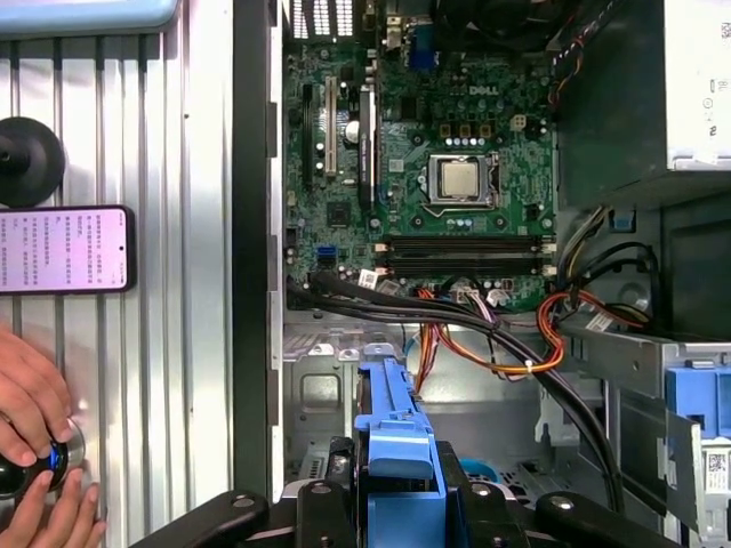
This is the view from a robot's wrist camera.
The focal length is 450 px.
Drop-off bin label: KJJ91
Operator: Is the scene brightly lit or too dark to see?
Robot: Brightly lit
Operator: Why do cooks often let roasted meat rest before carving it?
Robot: Resting helps the meat keep more of its juices when it is cut.
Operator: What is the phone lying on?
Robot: The phone is lying on a ridged, silvery metal surface.
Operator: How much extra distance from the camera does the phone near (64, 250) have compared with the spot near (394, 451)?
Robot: 28.0 cm
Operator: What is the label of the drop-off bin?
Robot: KJJ91
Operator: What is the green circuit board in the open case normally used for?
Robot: It connects the computer's parts so they can work together.
